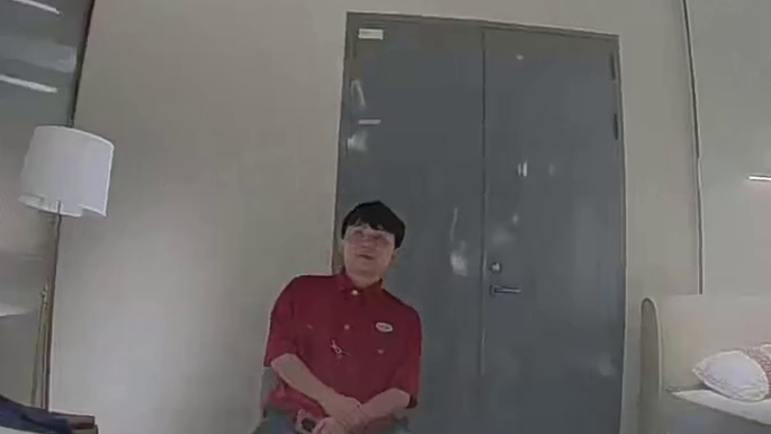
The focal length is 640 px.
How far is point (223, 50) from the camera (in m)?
3.15
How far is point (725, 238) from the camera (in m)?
3.05
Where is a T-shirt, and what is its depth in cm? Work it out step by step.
Location: (353, 335)
Edges: (271, 312), (420, 359)
Span in the image = √((420 - 271)² + (359 - 312)²) = 156 px
Physical span ≈ 48.1 cm
Distance = focal length × physical span / span in the image = 640 × 48.1 / 156 = 197.3 cm
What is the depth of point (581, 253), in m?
3.04
